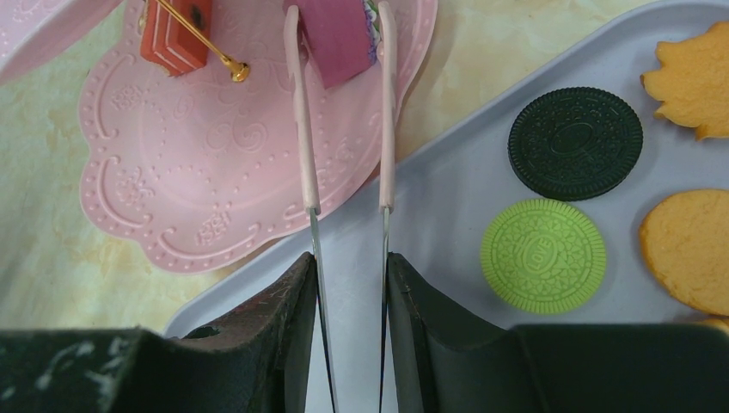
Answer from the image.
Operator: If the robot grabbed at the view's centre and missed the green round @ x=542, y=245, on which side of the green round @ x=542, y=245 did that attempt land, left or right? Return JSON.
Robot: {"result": "left"}
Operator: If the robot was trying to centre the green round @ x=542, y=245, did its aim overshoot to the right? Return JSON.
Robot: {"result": "no"}
